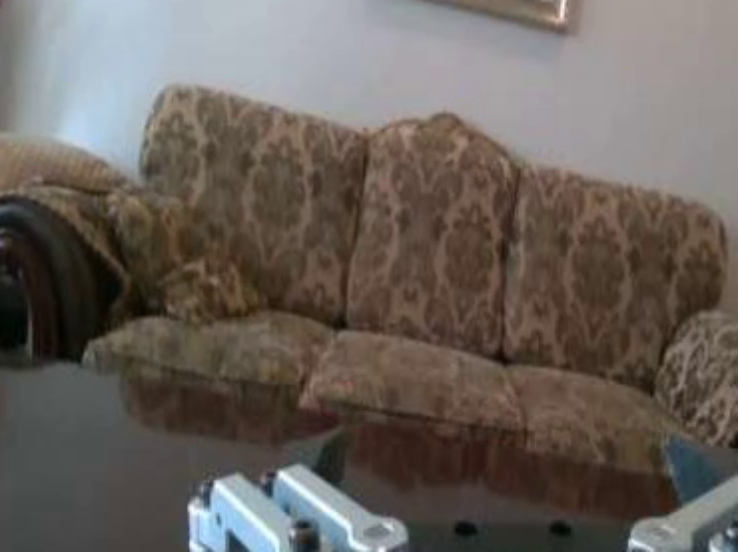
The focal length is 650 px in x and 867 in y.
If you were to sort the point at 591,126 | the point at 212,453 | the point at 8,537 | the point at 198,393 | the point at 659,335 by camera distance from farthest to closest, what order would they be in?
the point at 591,126
the point at 659,335
the point at 198,393
the point at 212,453
the point at 8,537

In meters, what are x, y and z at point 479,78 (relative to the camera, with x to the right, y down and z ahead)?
(0.432, -0.575, 2.461)

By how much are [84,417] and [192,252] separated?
89.5cm

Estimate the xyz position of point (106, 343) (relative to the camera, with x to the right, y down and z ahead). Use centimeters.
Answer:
(-63.3, 12.2, 171.3)

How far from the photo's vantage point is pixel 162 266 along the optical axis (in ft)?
6.188

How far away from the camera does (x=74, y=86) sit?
264.1 cm

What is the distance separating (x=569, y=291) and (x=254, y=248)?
1059 mm

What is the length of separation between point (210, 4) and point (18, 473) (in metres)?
1.903

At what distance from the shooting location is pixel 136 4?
8.491 ft

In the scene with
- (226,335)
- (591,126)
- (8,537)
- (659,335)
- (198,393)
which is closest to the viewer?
(8,537)

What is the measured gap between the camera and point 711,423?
1645 mm

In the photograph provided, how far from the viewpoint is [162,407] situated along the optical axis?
1.204 m

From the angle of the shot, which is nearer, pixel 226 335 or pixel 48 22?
pixel 226 335

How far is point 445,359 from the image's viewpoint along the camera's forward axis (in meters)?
1.938

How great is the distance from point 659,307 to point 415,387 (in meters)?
0.980

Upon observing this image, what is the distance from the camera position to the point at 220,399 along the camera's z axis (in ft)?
4.215

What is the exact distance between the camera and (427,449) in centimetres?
119.3

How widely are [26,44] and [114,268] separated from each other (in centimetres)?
124.6

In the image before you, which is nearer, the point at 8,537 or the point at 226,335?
the point at 8,537

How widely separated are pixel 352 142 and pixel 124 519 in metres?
1.553

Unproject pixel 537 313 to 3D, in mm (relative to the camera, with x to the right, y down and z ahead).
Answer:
(572, 95, 2144)

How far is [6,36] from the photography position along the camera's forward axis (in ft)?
8.719
